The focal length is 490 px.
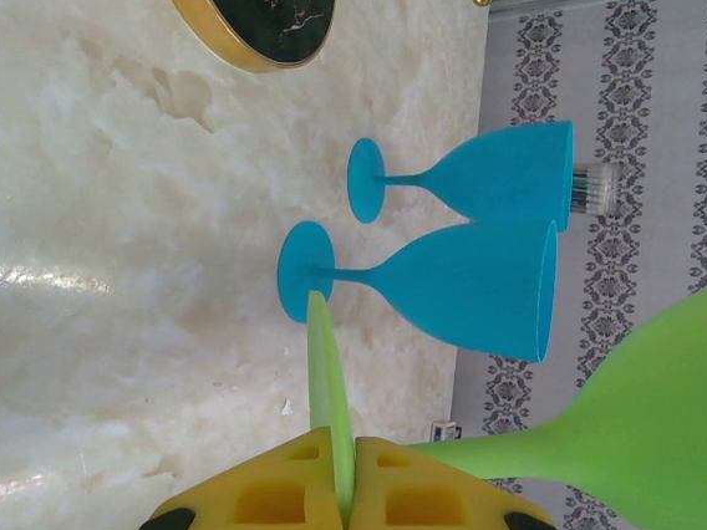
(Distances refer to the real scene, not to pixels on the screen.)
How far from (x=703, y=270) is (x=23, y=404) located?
79.9cm

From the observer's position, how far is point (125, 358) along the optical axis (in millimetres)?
225

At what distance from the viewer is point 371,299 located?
464mm

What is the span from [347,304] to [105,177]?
0.24 meters

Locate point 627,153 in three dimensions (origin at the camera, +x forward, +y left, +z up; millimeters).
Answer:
(750, -417, 169)

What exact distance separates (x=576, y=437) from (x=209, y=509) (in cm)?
7.8

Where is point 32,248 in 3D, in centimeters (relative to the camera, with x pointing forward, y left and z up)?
(18.5, 12.4, 0.6)

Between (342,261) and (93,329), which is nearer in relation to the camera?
(93,329)

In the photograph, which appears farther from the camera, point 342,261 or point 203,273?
point 342,261

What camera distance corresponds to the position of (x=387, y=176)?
0.48m

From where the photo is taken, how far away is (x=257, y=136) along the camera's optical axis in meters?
0.30

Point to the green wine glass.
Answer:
(652, 413)

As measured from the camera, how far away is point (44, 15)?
0.18m

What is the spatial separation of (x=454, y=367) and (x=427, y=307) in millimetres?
491

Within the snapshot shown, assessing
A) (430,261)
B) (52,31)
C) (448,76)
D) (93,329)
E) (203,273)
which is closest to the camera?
(52,31)

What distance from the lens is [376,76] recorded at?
44.6 cm

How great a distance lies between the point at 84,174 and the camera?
20.3 centimetres

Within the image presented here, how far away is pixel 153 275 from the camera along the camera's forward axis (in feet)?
0.78
